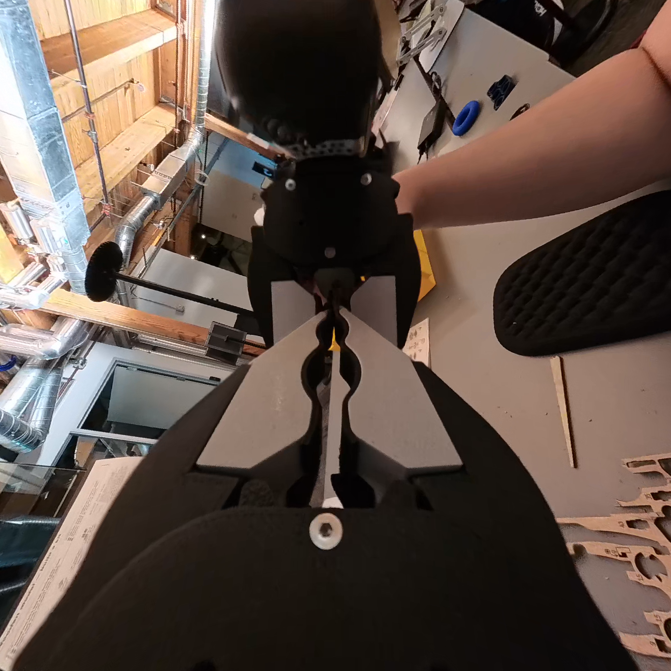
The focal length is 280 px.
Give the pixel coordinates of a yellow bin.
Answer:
[425,268]

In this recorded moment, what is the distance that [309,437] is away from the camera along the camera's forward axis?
0.234 ft

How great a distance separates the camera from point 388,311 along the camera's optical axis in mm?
151

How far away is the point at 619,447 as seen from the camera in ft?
0.74

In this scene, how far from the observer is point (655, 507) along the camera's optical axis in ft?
0.65

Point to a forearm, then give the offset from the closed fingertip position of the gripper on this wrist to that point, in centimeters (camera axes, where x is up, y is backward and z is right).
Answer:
(526, 152), offset (12.9, -6.8, 15.0)

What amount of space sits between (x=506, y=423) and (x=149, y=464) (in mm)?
352

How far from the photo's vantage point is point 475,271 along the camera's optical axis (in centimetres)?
43.4

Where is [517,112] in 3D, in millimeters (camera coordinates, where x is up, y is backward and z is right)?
(356, -449, 290)

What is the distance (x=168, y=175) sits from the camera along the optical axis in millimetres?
4496

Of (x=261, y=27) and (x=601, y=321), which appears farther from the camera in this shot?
(x=601, y=321)

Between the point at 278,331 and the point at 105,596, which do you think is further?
the point at 278,331

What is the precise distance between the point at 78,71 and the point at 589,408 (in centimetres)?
403.9

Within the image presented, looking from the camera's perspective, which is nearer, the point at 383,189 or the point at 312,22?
the point at 312,22

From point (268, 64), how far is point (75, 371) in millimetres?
4671

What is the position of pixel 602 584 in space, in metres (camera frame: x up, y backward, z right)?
(-0.188, -0.213, 0.202)

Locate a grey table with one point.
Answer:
(508, 435)

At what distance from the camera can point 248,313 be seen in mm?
2122

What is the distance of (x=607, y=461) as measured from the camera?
0.757 feet

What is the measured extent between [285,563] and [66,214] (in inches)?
134.69
